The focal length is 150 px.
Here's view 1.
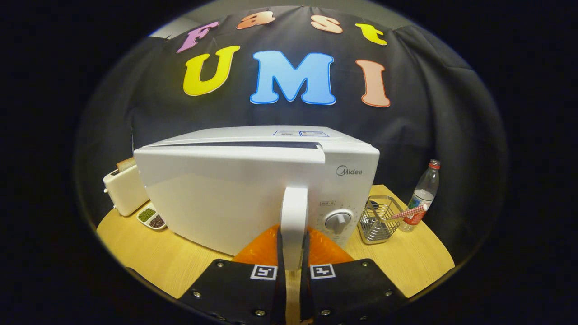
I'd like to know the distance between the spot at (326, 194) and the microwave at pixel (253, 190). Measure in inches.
roughly 3.1 inches

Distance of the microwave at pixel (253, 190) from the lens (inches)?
roughly 5.6 inches

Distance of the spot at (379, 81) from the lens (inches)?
roughly 18.7 inches

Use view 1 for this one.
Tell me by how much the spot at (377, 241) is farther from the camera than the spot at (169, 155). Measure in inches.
roughly 4.1 inches

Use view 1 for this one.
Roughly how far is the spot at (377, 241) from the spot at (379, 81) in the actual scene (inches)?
roughly 28.2 inches

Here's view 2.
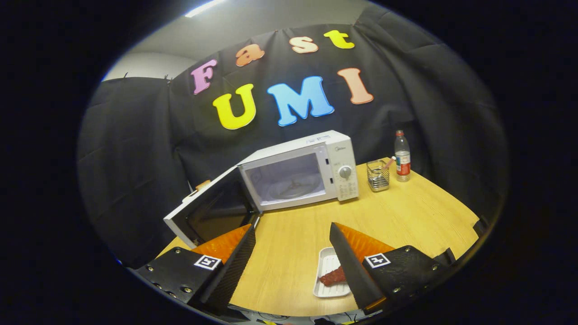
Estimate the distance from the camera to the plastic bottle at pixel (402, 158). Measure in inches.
roughly 16.8 inches

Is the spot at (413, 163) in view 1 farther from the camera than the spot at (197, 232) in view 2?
yes

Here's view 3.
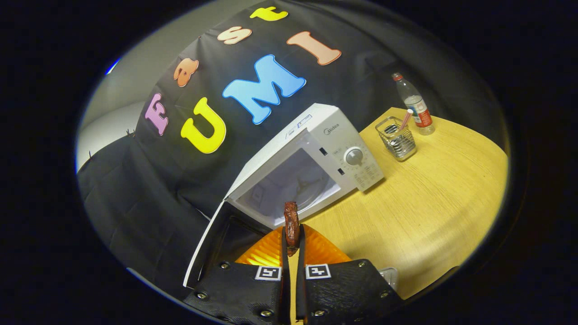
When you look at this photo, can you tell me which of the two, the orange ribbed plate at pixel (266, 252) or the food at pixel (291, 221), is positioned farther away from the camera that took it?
the food

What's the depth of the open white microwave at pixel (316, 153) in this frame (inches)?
roughly 11.5 inches

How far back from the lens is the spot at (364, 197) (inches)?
roughly 13.3 inches

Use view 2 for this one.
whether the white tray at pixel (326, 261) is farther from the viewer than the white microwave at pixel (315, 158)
no

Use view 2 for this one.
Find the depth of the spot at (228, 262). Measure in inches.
roughly 2.9 inches

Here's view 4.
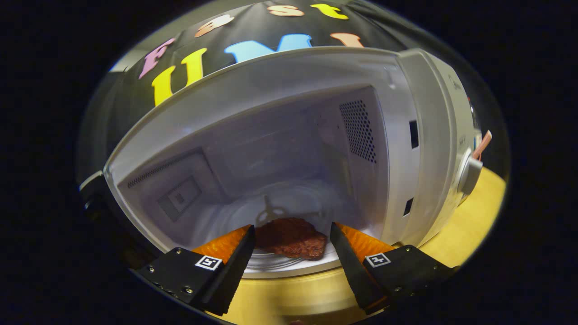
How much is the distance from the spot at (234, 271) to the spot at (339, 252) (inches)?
roughly 3.5 inches

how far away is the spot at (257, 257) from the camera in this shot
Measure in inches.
roughly 5.5 inches

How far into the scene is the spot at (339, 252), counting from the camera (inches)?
roughly 4.1 inches

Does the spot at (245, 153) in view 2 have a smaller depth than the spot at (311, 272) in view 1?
no

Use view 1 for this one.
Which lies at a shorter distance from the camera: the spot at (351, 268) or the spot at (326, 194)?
the spot at (351, 268)

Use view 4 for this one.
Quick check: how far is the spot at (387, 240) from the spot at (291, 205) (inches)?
roughly 5.9 inches

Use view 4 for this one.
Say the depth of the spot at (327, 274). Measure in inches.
roughly 4.7 inches

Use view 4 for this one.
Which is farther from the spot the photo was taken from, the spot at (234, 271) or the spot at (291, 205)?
the spot at (291, 205)

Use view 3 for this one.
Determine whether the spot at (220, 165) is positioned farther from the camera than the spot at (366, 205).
yes

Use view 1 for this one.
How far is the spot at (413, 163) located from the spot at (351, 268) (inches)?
roughly 29.0 inches

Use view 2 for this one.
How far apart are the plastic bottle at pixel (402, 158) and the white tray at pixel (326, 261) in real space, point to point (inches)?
roughly 17.8 inches

